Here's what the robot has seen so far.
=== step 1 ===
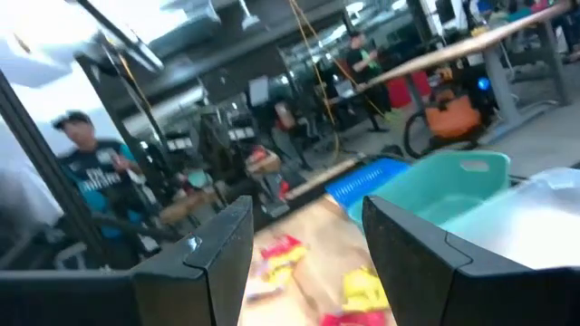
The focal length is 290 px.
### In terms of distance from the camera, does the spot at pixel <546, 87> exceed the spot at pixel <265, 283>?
yes

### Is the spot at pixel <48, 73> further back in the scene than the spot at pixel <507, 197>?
yes

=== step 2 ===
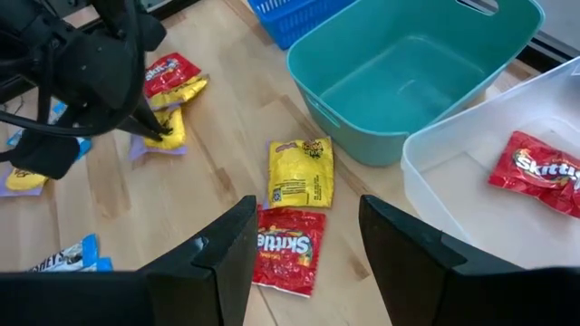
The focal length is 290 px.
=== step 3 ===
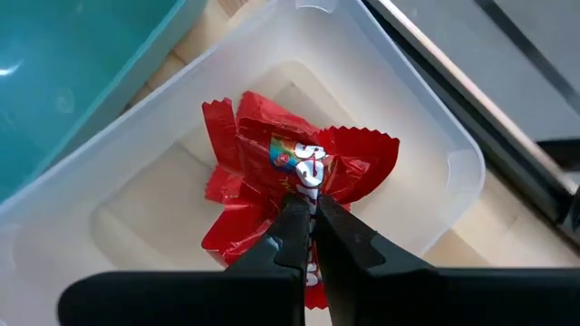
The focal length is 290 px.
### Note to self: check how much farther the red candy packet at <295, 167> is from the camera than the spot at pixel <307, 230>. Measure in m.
0.02 m

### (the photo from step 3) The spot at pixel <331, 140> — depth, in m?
0.11 m

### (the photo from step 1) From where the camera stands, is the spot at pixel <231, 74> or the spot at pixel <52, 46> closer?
the spot at pixel <52, 46>

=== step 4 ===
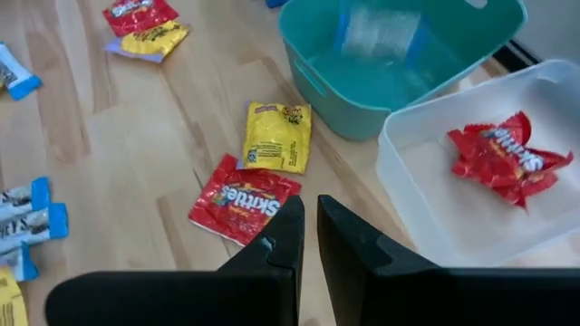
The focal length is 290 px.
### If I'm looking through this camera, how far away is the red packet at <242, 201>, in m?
0.27 m

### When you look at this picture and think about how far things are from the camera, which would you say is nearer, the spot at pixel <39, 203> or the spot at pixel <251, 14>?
the spot at pixel <39, 203>

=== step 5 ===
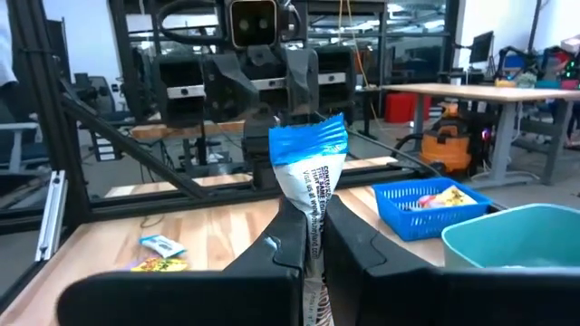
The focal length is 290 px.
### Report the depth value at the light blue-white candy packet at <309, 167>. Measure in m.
0.10 m

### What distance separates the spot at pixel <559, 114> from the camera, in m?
2.45 m

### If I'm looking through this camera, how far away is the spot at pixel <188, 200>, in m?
0.59 m

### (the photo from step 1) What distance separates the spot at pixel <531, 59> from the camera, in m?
2.58 m

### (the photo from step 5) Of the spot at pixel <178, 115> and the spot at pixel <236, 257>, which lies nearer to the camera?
the spot at pixel <178, 115>

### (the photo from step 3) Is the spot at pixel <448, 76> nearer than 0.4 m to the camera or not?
yes

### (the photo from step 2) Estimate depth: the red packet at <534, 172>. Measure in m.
0.24 m

